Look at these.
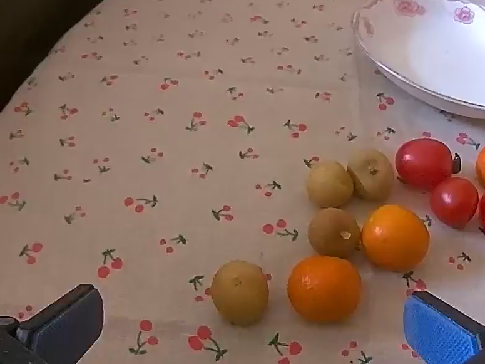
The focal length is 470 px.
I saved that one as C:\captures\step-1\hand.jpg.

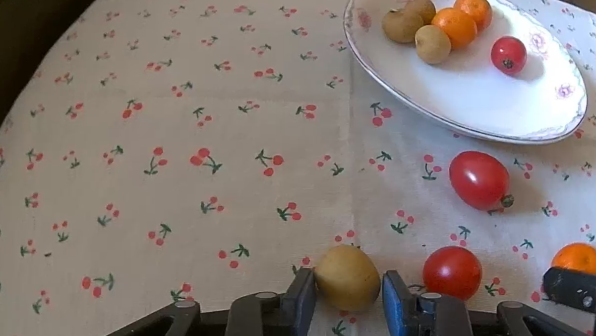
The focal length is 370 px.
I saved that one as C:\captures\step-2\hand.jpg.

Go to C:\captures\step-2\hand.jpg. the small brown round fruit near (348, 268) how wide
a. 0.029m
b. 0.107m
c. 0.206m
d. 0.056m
a.
